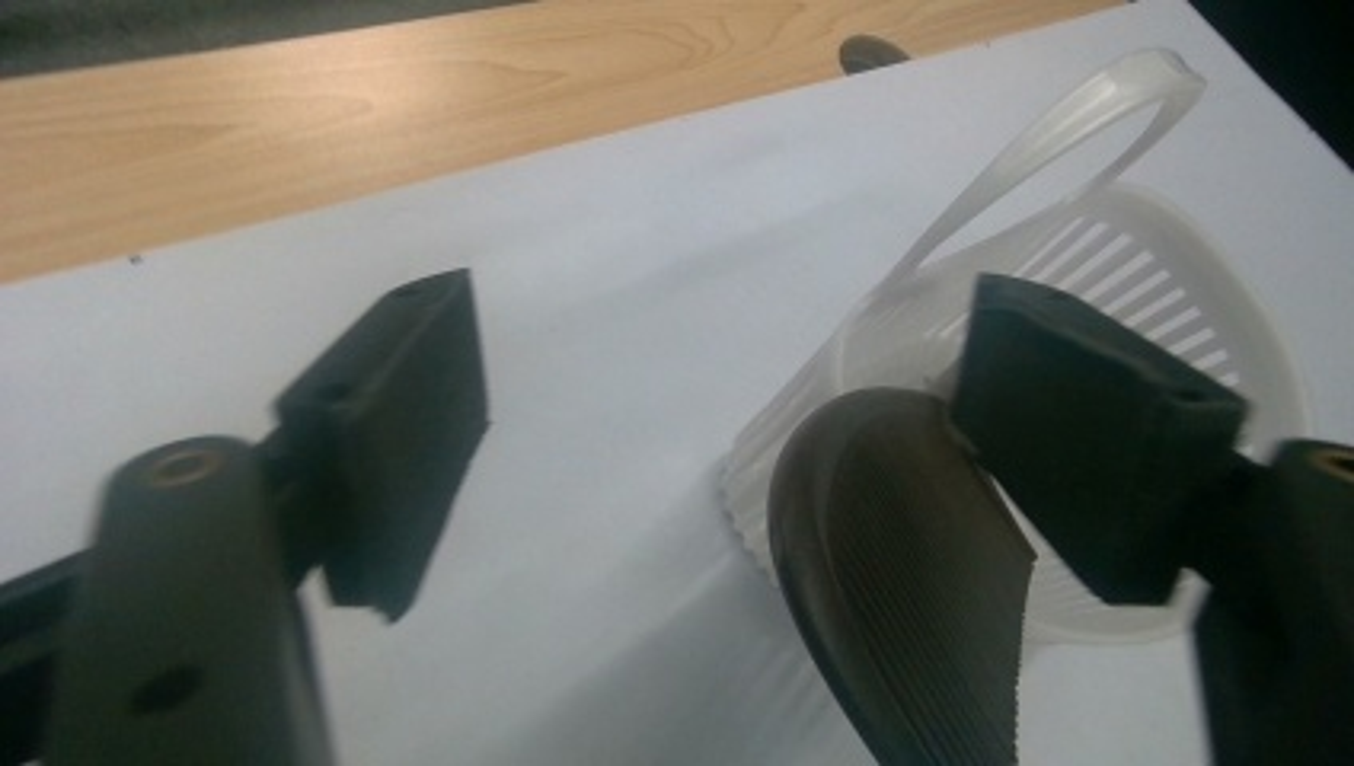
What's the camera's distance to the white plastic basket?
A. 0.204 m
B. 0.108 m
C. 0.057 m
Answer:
A
